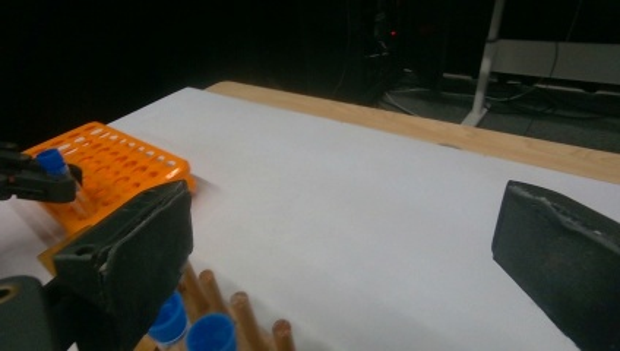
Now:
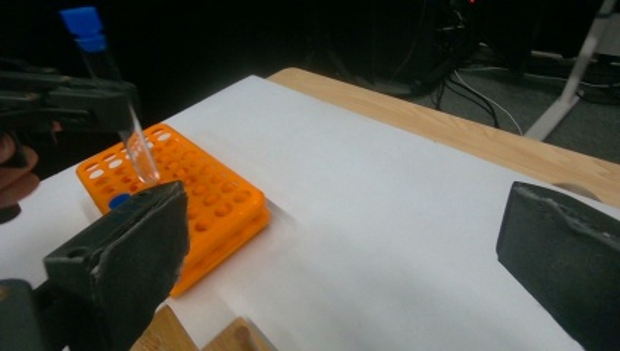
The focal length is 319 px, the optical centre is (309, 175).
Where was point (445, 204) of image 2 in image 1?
[348, 163]
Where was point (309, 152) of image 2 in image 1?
[236, 139]
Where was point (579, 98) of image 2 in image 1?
[487, 110]
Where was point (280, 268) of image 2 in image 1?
[205, 224]
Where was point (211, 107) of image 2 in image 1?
[146, 114]
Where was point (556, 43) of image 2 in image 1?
[465, 66]
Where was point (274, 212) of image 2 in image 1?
[201, 184]
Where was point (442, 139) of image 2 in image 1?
[351, 123]
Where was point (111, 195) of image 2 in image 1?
hidden
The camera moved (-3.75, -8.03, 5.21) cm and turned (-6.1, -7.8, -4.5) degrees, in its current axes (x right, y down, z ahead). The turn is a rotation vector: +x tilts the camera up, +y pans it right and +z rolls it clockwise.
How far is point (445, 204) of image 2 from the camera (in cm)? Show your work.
In image 1: (348, 163)
Lens distortion: small
Corrected for the turn = (348, 163) rotated by (6.1, 7.8, 4.5) degrees = (396, 133)
Shift in y = 133 - 204 = -71 px
Pixels from centre = 133 - 175 = -42 px
Depth = (focal length * move down - pixels from centre * move ahead) / shift = (319 * (-8.03) - (-42) * 5.21) / (-71) = (-2561.57 - (-218.82)) / (-71) = -2342.75 / (-71) = 33.0 cm
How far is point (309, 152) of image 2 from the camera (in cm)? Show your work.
In image 1: (236, 139)
Lens distortion: small
Corrected for the turn = (236, 139) rotated by (6.1, 7.8, 4.5) degrees = (284, 101)
Shift in y = 101 - 152 = -51 px
Pixels from centre = 101 - 175 = -74 px
Depth = (focal length * move down - pixels from centre * move ahead) / shift = (319 * (-8.03) - (-74) * 5.21) / (-51) = (-2561.57 - (-385.54)) / (-51) = -2176.03 / (-51) = 42.7 cm
